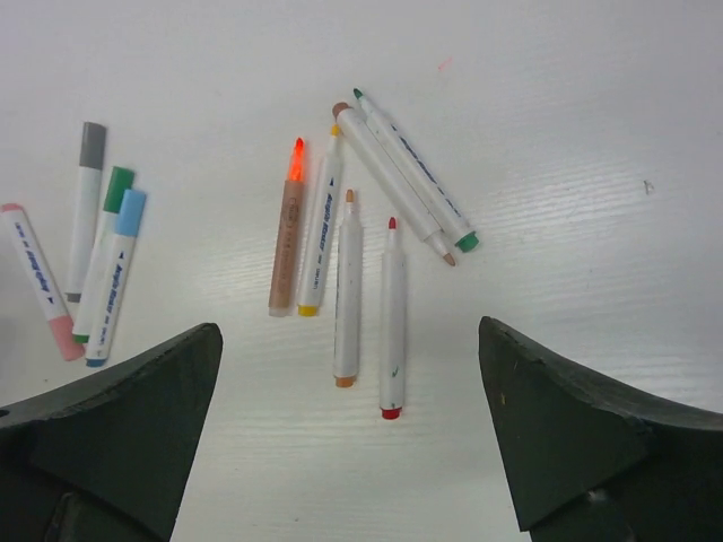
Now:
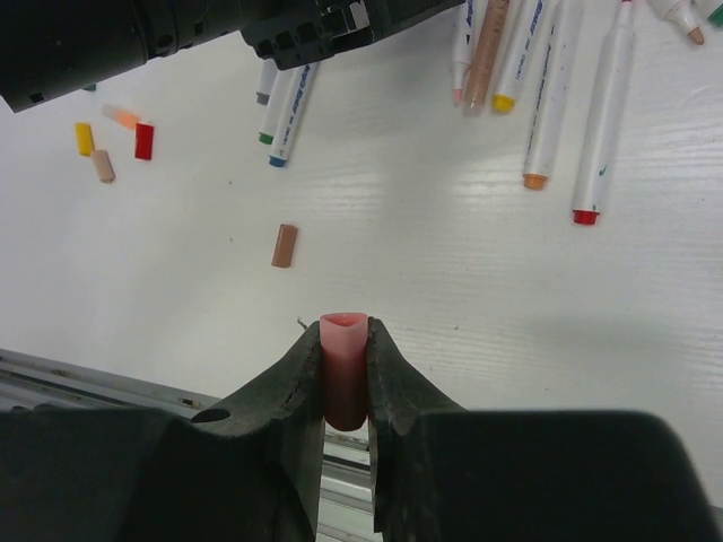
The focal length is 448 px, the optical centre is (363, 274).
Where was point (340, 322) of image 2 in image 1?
moved
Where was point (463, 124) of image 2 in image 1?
[275, 327]
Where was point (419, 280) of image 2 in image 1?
[253, 478]
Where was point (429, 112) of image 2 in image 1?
[243, 314]
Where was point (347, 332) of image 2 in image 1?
moved
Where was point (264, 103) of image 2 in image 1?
[76, 301]
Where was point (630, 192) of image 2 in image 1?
[424, 388]
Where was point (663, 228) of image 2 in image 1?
[455, 419]
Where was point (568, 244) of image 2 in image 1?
[382, 437]
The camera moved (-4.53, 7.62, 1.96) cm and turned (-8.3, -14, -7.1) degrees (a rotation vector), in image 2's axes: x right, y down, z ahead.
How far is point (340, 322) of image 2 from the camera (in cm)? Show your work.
In image 1: it moved, so can't triangulate
Depth ≈ 12.4 cm
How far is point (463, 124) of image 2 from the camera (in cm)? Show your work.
In image 1: (275, 327)
Lens distortion: small
Without the rotation = (275, 327) rotated by (8.3, 14, 7.1) degrees = (384, 257)
Shift in y = 257 - 124 = 133 px
Pixels from centre = 257 - 274 = -17 px
Depth = (focal length × move down - pixels from centre × move ahead) / shift = (448 × 7.62 - (-17) × 1.96) / 133 = (3413.76 - (-33.32)) / 133 = 3447.08 / 133 = 25.9 cm
